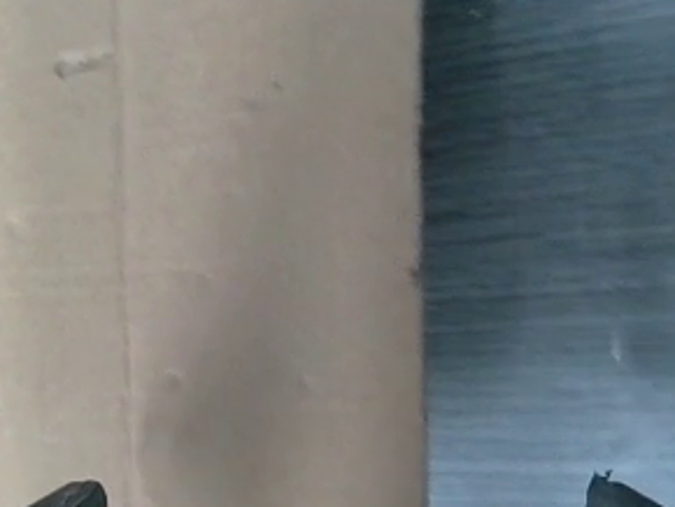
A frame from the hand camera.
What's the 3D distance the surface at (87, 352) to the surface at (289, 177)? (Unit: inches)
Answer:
approx. 2.0 inches
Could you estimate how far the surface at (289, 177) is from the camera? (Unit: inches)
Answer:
approx. 5.9 inches
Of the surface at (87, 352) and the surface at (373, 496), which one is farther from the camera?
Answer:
the surface at (87, 352)
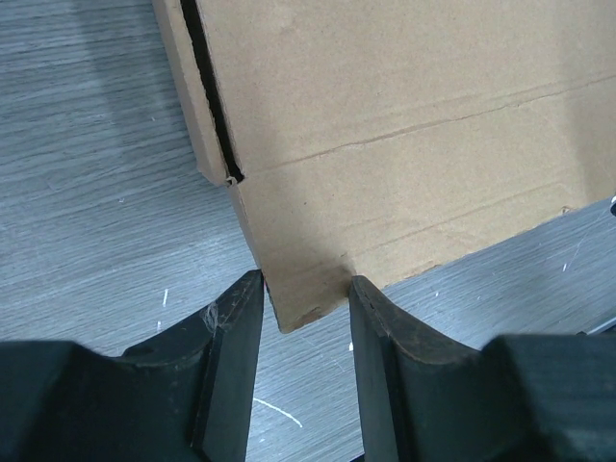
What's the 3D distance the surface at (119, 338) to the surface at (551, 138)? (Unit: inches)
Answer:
approx. 9.6 inches
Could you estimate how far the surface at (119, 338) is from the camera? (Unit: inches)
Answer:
approx. 8.0 inches
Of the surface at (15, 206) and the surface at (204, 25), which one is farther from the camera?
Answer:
the surface at (15, 206)
